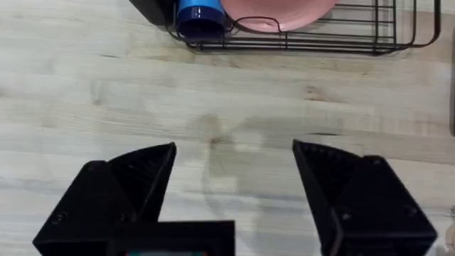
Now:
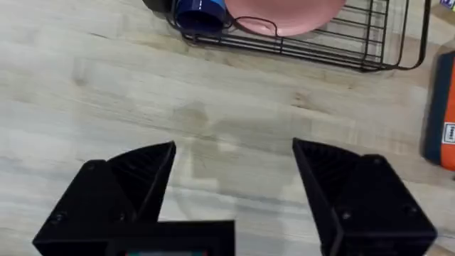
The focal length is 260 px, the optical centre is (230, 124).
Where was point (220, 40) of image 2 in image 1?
[224, 44]
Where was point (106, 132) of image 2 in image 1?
[127, 147]
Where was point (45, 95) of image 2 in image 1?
[67, 119]
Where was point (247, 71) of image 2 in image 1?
[255, 71]
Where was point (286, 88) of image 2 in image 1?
[296, 83]
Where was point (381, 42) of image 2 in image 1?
[392, 21]
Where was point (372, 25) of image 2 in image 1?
[380, 6]
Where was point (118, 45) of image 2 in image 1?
[128, 62]
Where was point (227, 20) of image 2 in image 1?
[228, 23]
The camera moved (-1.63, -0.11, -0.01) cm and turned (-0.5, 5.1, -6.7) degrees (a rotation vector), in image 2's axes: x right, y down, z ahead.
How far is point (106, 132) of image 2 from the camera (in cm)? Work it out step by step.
Same point in image 1: (127, 147)
Lens distortion: small
Corrected for the turn = (127, 147) rotated by (0.5, -5.1, 6.7) degrees = (97, 132)
Shift in x = 97 - 106 = -9 px, too small to triangulate
Depth by eye: about 43.6 cm
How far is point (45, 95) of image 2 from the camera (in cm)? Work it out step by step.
Same point in image 1: (67, 119)
Lens distortion: small
Corrected for the turn = (67, 119) rotated by (0.5, -5.1, 6.7) degrees = (35, 95)
Shift in x = 35 - 45 = -10 px
Pixels from centre = 35 - 230 = -195 px
Depth = (focal length * move right - pixels from centre * move ahead) / shift = (260 * (-1.63) - (-195) * (-0.01)) / (-10) = (-423.8 - 1.95) / (-10) = -425.75 / (-10) = 42.6 cm
